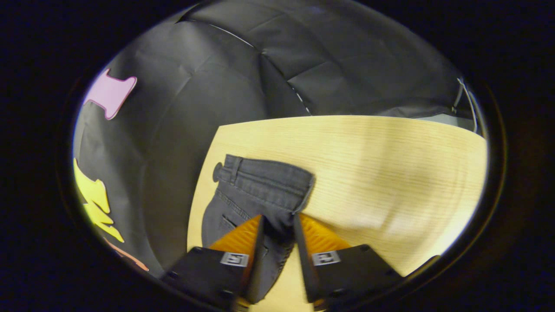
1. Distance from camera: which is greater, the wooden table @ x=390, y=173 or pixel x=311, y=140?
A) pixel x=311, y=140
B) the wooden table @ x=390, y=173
A) pixel x=311, y=140
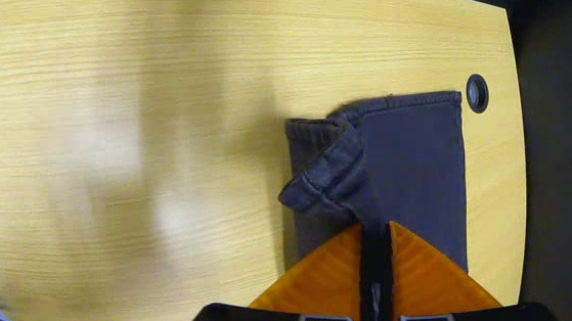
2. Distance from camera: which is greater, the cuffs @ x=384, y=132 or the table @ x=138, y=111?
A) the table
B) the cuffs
B) the cuffs
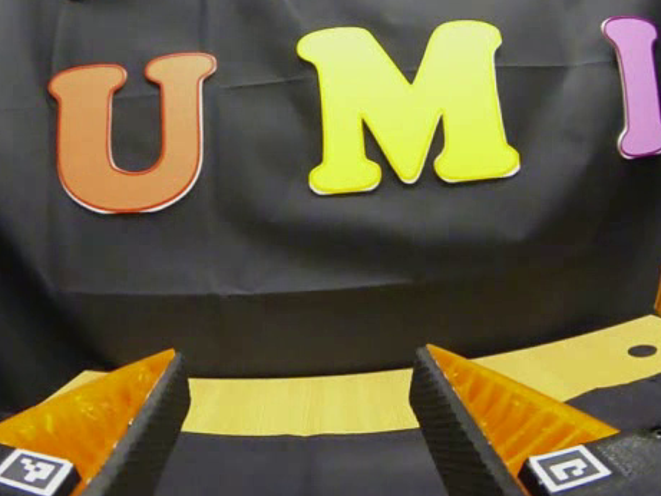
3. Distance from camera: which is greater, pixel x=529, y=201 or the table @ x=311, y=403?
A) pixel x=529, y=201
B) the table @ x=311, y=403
A) pixel x=529, y=201
